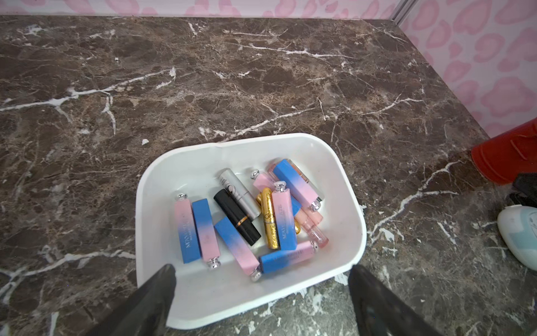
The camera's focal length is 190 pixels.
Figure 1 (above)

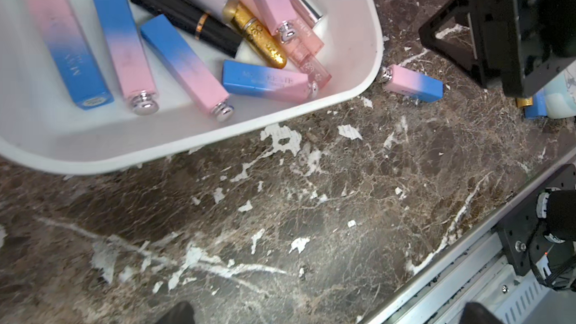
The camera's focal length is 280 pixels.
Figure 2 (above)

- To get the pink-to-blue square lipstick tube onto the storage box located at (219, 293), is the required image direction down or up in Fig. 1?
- down
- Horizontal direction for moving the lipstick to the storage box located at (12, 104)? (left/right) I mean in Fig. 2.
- left
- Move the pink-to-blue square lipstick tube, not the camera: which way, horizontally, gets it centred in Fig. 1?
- right
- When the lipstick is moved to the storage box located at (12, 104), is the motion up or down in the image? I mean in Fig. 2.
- down
